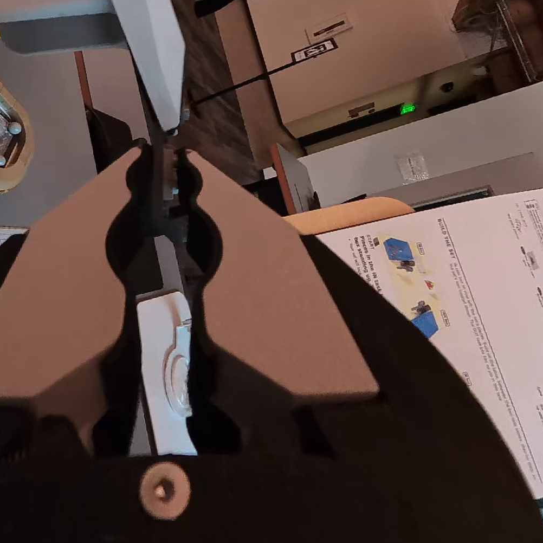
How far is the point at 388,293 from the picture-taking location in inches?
20.39

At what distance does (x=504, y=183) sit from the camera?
4322mm

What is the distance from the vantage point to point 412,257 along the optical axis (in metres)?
0.522

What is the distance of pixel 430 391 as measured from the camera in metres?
0.076

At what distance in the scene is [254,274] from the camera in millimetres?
88

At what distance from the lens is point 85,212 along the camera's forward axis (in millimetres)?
94

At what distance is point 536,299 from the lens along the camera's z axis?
55.6 centimetres

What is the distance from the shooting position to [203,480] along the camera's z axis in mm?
56

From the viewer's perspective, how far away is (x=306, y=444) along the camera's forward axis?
6.9 cm
